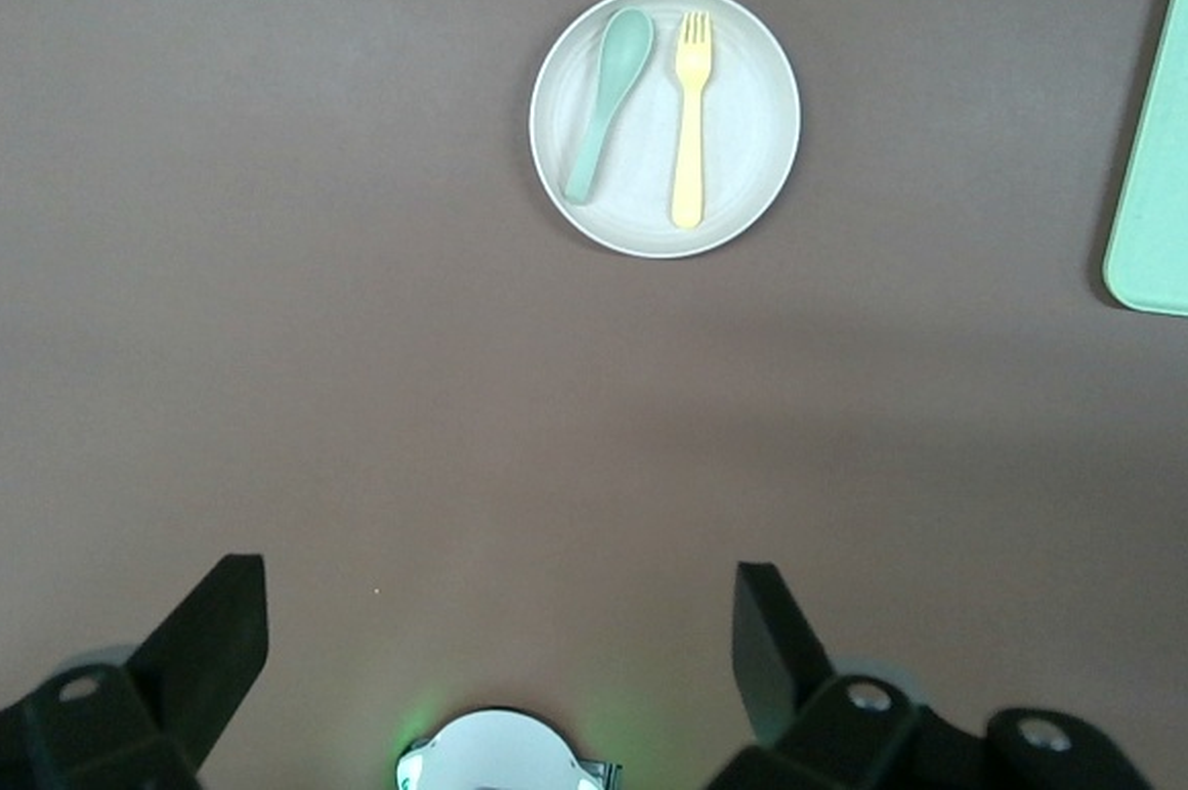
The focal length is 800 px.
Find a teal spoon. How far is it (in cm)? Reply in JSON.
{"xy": [629, 33], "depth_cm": 58.7}
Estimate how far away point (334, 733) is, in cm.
71.9
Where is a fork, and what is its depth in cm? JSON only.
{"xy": [697, 27], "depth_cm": 58.8}
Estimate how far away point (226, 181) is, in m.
0.639
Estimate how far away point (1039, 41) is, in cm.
58.3
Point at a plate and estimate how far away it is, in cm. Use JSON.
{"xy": [752, 99], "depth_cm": 60.1}
